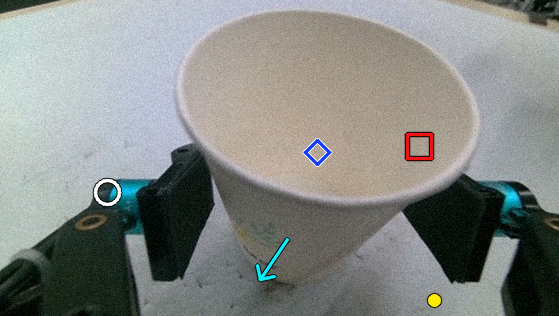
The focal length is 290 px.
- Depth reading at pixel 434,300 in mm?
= 113
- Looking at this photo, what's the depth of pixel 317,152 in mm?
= 109
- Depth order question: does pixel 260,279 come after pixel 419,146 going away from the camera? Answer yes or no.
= Yes.
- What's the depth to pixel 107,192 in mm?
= 74
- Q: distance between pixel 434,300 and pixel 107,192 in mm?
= 124
